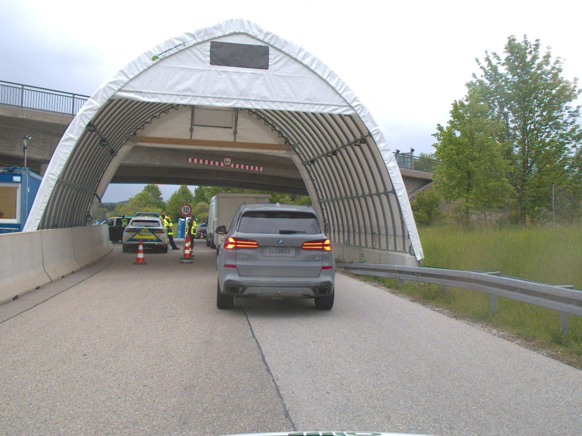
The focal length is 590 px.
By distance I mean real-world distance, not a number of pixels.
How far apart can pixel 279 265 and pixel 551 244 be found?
7.59m

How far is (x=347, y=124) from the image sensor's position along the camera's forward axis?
1887 cm

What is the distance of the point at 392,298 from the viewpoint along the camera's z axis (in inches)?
459

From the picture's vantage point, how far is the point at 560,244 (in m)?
13.2

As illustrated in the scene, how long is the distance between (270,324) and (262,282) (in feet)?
2.29

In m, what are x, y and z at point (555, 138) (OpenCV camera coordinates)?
(14.57, -4.15, 32.00)

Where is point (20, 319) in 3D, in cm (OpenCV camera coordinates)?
(-402, 144, 883)

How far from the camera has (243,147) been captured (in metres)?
26.0

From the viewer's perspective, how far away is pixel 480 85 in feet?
111

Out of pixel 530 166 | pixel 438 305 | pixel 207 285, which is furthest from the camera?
pixel 530 166

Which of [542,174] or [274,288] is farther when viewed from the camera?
[542,174]

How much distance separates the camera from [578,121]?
31135mm

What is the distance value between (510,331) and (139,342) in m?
5.21

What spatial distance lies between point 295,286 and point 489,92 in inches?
1017

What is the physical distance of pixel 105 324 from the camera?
8353mm

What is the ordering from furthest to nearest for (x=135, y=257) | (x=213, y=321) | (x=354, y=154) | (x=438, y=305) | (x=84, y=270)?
(x=135, y=257), (x=354, y=154), (x=84, y=270), (x=438, y=305), (x=213, y=321)

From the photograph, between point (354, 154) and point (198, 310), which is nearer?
point (198, 310)

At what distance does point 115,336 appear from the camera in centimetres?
755

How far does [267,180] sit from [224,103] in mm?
31940

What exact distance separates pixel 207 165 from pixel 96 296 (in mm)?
27569

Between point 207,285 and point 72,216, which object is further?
point 72,216

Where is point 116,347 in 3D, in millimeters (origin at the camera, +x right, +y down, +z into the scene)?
(-2035, 1449, 6926)

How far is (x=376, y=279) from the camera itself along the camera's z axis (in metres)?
15.6
